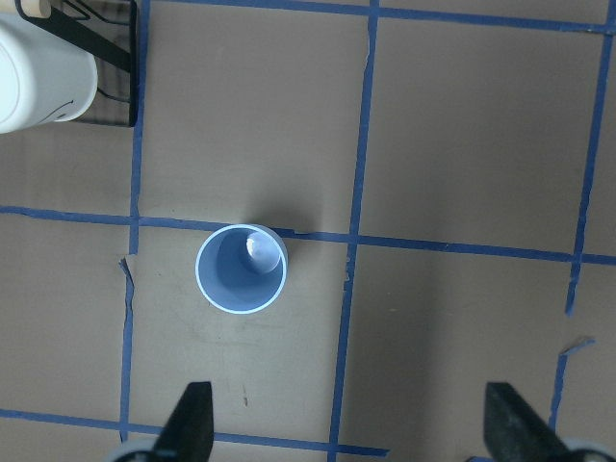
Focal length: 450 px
Query: How far forward of the tool tip is the pale blue plastic cup, along the tool axis in cm? Return JSON.
Result: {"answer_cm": 32.4}
Query: So if I just push forward from here, do I pass within 5 centimeters of the pale blue plastic cup? Return JSON.
Result: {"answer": false}
